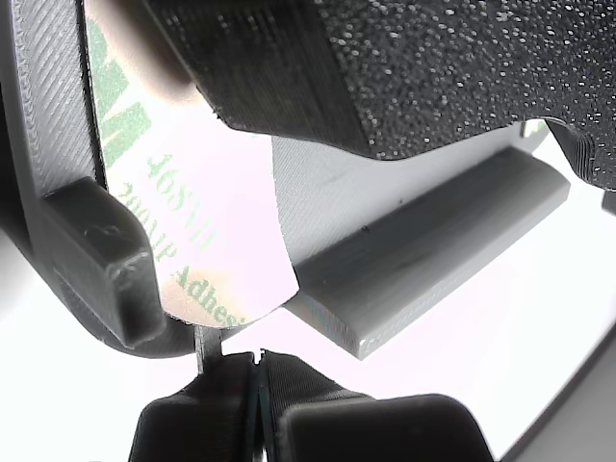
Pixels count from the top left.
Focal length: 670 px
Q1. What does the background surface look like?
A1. It is a plain, very bright white surface.

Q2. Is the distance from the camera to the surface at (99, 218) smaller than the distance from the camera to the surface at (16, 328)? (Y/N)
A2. Y.

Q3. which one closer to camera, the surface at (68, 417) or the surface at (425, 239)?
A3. The surface at (425, 239) is in front.

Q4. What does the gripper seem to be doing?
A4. Gripping or peeling an adhesive liner

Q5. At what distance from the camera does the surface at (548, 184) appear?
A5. Roughly 0.166 m.

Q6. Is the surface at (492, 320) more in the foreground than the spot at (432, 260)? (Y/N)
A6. N.

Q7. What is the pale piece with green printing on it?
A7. Adhesive tape backing

